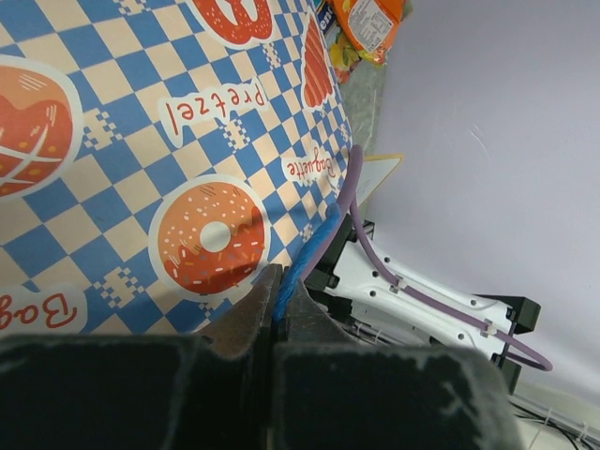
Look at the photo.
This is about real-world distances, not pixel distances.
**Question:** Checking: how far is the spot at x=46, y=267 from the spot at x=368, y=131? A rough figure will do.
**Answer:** 75 cm

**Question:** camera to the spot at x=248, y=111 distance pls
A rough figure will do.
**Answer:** 17 cm

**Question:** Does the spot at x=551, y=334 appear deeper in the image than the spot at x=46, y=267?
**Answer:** Yep

